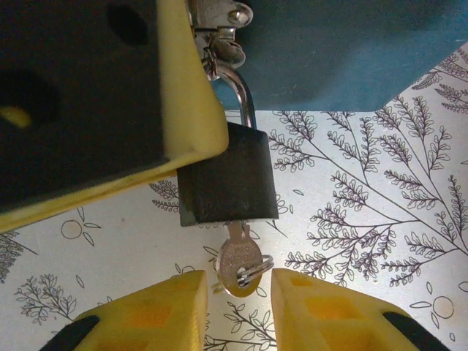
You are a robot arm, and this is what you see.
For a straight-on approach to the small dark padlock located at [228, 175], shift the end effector 0.1 inches left and 1.6 inches up.
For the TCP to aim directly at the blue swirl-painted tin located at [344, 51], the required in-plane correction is 1.3 inches right and 2.7 inches up.
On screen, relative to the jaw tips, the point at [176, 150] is higher.
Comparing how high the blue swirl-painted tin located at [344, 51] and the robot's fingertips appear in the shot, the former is higher.
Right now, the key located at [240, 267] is 0.5 inches from the gripper tips.
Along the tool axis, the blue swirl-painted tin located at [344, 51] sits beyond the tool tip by 1.0 inches.
